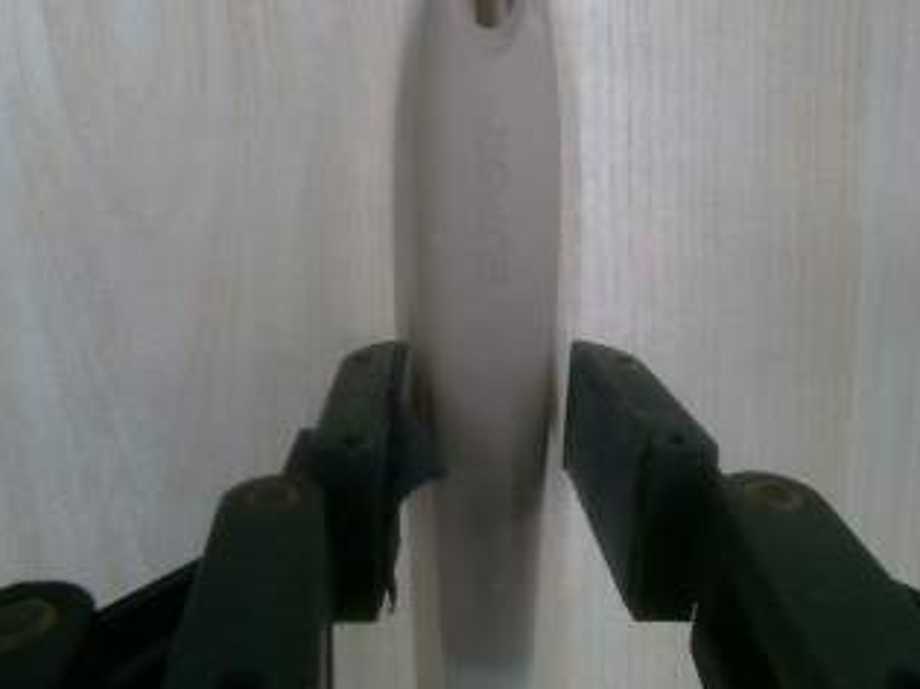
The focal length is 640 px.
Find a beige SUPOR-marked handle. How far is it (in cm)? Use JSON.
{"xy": [486, 97], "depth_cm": 8.1}
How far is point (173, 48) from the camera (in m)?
0.108
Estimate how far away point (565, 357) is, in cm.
12.0
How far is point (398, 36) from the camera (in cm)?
11.0
